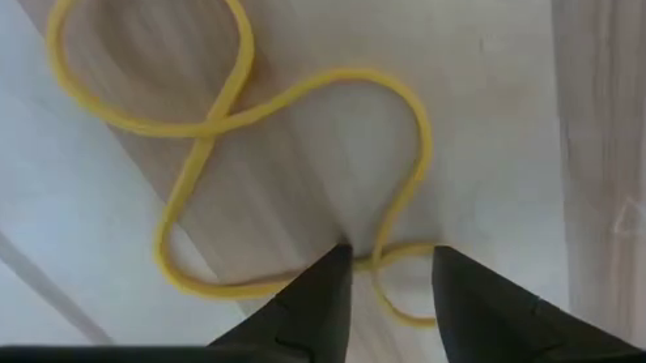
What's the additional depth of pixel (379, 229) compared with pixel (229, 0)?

2.9 cm

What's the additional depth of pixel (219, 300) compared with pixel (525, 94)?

2.9 cm

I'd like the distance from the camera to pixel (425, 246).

10.5 cm

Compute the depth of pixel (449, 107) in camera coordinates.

8.5 cm

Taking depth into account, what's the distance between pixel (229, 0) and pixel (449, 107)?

4.6 cm

